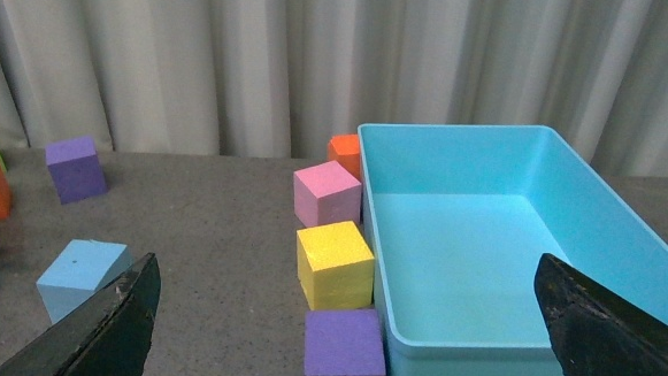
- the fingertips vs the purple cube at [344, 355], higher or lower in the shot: higher
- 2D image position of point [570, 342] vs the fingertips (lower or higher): lower
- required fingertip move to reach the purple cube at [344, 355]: 2.3 cm right, 21.6 cm down and 14.0 cm forward
